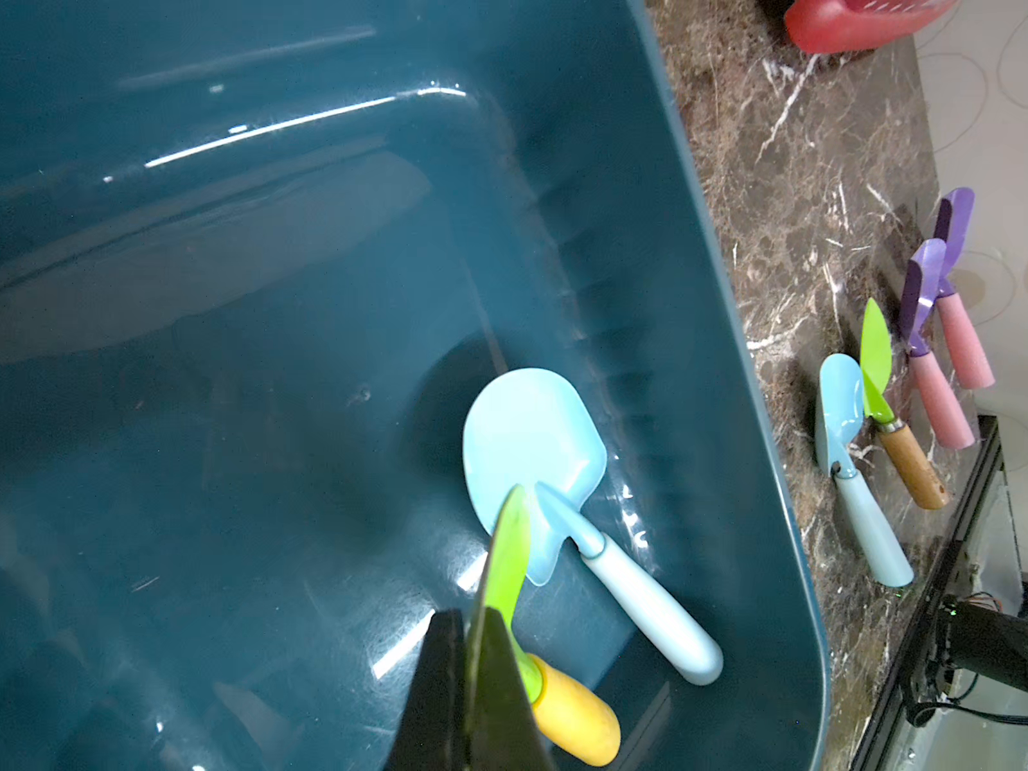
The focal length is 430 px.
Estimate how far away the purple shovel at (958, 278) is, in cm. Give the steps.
Real span ≈ 20.4 cm
Opposite edges: (949, 193), (970, 388)
Span in pixels = √((970 - 949)² + (388 - 193)²) = 196 px
Depth = focal length · real span / span in pixels = 430 · 20.4 / 196 = 44.8 cm
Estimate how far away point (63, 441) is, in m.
0.123
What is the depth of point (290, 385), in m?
0.152
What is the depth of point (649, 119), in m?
0.148
